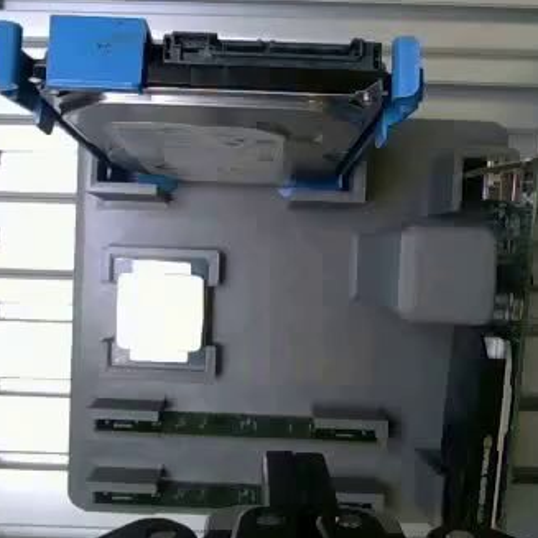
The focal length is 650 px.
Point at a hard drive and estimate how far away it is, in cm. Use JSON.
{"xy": [201, 107], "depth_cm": 18.6}
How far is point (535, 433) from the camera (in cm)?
33.8
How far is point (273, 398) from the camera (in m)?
0.330
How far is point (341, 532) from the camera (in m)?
0.109
